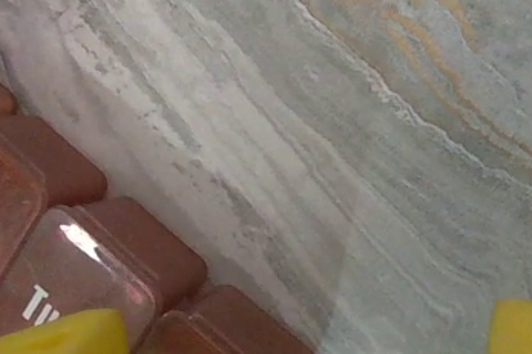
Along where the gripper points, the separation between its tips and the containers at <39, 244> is 1.7 cm.
